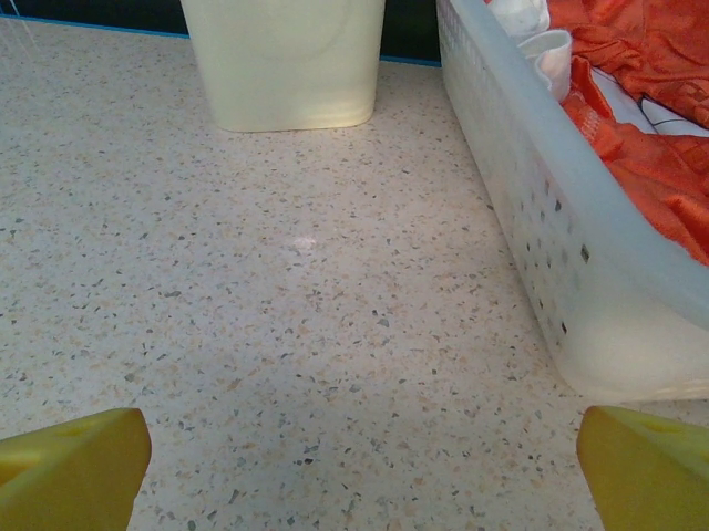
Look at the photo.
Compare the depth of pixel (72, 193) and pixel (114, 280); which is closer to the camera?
Pixel (114, 280).
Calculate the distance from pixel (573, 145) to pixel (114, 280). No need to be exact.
20 cm.
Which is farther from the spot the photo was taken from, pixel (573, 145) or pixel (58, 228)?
Pixel (58, 228).
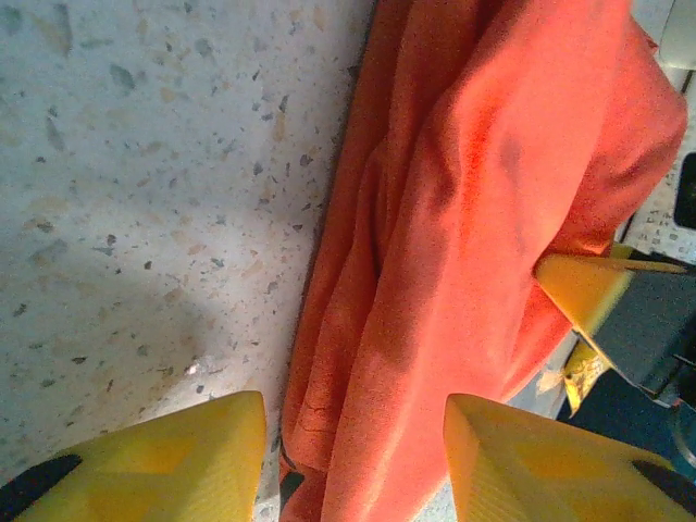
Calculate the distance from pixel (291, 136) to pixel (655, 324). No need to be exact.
19 cm.
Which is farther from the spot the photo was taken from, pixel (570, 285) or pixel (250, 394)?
Pixel (570, 285).
